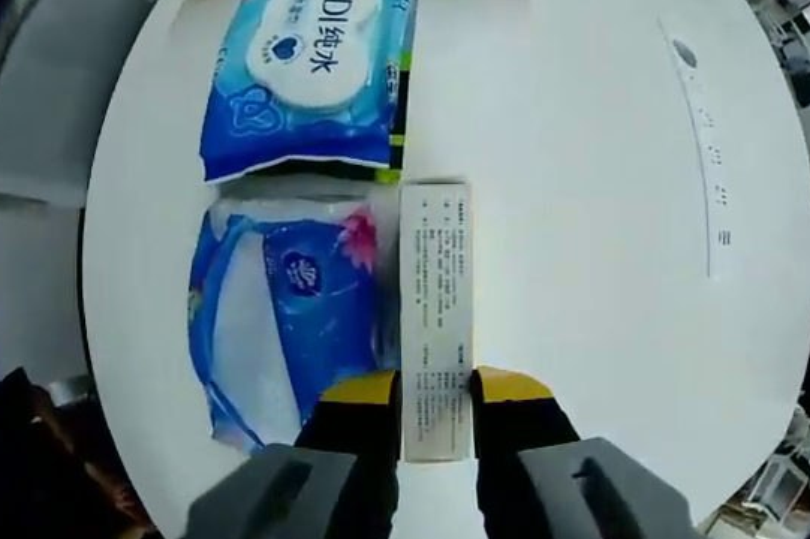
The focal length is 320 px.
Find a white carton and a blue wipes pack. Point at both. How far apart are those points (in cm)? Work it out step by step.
White carton: at (436, 208), depth ≈ 11.7 cm
Blue wipes pack: at (312, 62), depth ≈ 14.0 cm
Offset across the image ≈ 10.4 cm
Depth offset = 14.0 − 11.7 = 2.3 cm
Total distance = √(offset across the image² + depth offset²) = √(10.4² + 2.3²) = 10.7 cm
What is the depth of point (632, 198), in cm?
19.9
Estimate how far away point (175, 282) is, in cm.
15.6
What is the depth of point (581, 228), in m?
0.191
